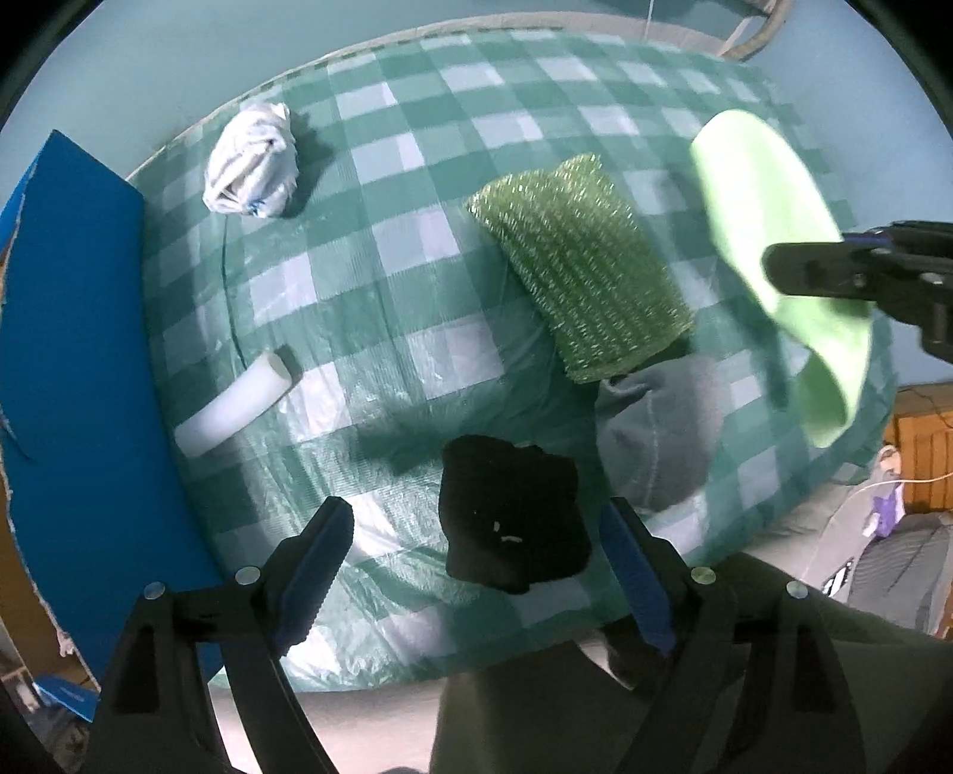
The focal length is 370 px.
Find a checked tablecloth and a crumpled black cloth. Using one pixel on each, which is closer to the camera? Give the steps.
Checked tablecloth: pixel (416, 249), depth: about 15.7 cm
Crumpled black cloth: pixel (511, 515), depth: about 10.6 cm
Comparison: 10.6 < 15.7
Closer to the camera: crumpled black cloth
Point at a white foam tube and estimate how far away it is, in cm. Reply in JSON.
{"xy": [234, 405], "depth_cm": 13.8}
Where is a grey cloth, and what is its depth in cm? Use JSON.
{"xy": [654, 434], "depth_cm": 11.5}
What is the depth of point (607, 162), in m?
0.165
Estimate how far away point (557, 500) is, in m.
0.110
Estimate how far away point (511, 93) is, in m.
0.165
